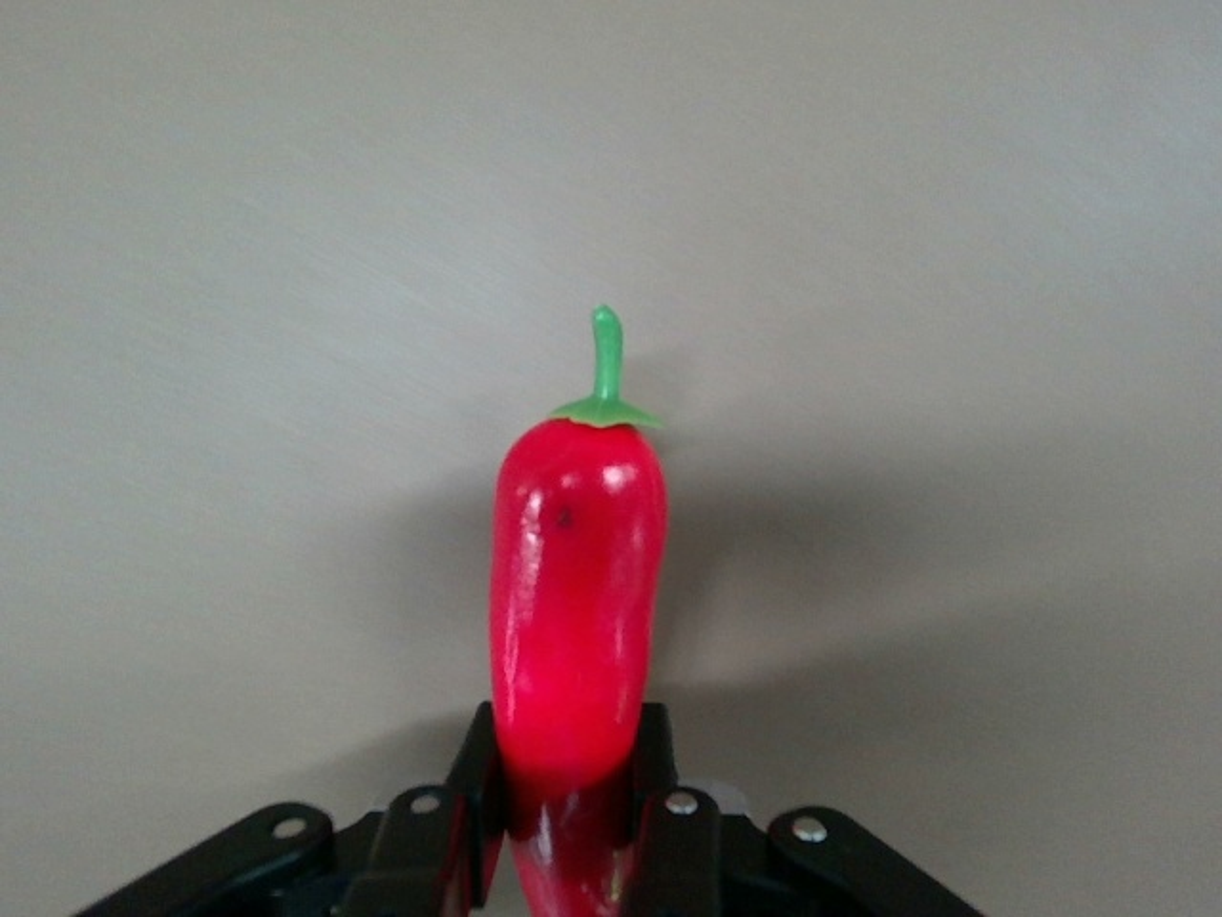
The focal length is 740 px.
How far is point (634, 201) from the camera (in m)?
0.165
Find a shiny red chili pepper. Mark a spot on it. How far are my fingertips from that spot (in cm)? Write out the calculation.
Where the fingertips would meet: pixel (570, 746), depth ≈ 16.4 cm
Shiny red chili pepper: pixel (579, 516), depth ≈ 12.7 cm
Ahead = object depth - fingertip depth = 12.7 - 16.4 = -3.7 cm
Right of the fingertips ≈ 0.4 cm
Down from the fingertips ≈ -5.4 cm
Distance = √(ahead² + right² + down²) = √((-3.7)² + 0.4² + (-5.4)²) = 6.6 cm
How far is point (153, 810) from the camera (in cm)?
17.0
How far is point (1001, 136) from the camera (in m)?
0.166
